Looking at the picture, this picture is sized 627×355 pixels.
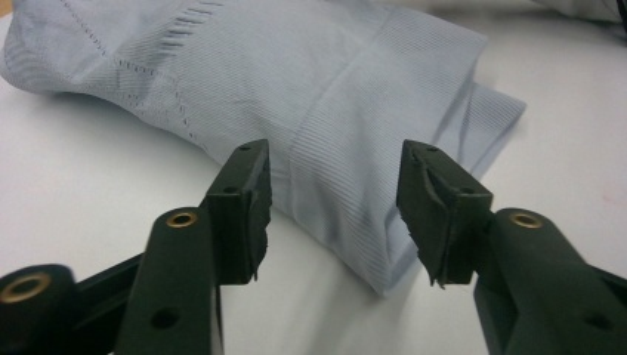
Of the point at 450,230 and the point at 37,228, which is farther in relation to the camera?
the point at 37,228

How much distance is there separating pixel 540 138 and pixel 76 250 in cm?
25.6

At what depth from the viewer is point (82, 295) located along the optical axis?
6.2cm

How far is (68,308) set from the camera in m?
0.057

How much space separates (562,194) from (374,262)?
4.31 inches

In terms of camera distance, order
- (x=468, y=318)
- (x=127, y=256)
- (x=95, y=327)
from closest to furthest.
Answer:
(x=95, y=327)
(x=468, y=318)
(x=127, y=256)

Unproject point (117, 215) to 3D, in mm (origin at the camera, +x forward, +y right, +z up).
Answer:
(166, -102, -19)

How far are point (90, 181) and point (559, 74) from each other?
1.001 ft

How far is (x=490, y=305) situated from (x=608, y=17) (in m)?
0.298

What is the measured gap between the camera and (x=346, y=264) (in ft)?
0.475

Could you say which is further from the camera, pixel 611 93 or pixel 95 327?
pixel 611 93

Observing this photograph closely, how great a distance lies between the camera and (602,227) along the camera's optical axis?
15.1 cm

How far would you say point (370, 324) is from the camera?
13.0cm

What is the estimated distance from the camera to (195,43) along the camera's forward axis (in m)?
0.173

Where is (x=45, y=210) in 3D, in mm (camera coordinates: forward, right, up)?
(169, -143, -18)

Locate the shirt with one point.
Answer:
[318, 111]

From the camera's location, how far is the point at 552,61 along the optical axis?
0.743 ft

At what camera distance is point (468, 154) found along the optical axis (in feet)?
0.586
